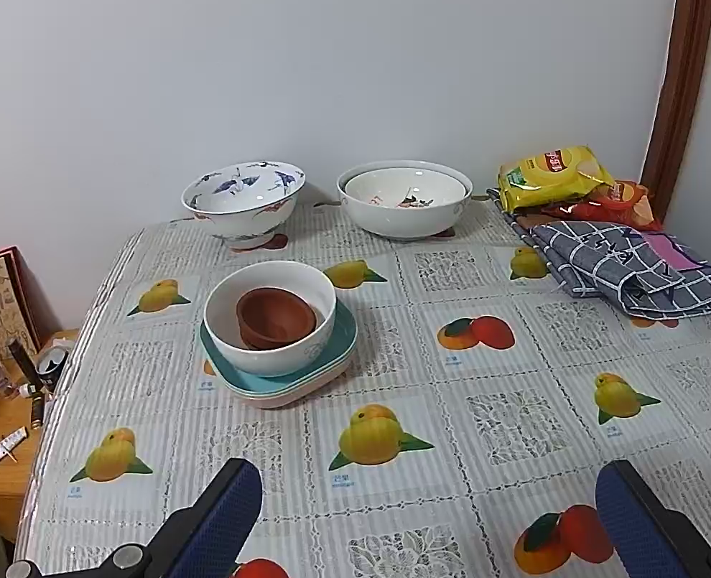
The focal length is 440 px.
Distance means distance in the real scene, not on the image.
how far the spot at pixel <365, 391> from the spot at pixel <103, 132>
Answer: ~23.9 inches.
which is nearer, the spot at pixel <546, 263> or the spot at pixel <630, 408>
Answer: The spot at pixel <630, 408>.
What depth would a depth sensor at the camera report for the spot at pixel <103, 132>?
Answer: ~24.4 inches.
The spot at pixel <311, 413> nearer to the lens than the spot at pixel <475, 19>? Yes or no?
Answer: Yes.
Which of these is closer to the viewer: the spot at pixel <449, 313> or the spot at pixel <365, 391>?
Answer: The spot at pixel <365, 391>.
